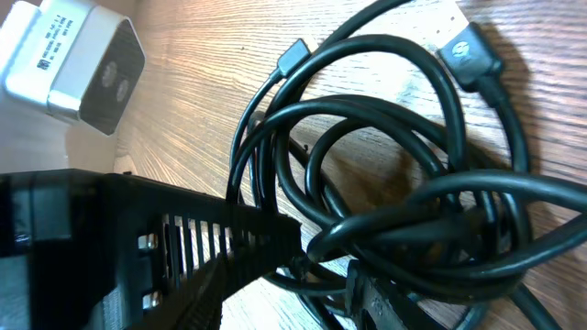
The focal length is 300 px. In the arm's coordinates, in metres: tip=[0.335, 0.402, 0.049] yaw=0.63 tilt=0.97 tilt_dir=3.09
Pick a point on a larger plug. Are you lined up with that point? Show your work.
Larger plug: at (470, 55)
Going straight down, the gripper lands at: (390, 252)
Error right in the image: about 0.042 m
Error up in the image: about 0.073 m
Image right, in the arm's axes = (cos(yaw), sin(yaw)) = (cos(0.63), sin(0.63)) = (0.808, 0.589)
Image up, in the arm's axes = (-sin(yaw), cos(yaw)) = (-0.589, 0.808)
Move = error right * image right + error up * image up = 0.042 * (0.808, 0.589) + 0.073 * (-0.589, 0.808) = (-0.009, 0.084) m
Goal = tip + move = (0.335, 0.402) + (-0.009, 0.084) = (0.326, 0.486) m
Length of the move = sqrt((-0.009)^2 + 0.084^2) = 0.084 m
Lined up (within 0.02 m)? 0.084 >= 0.02, so no
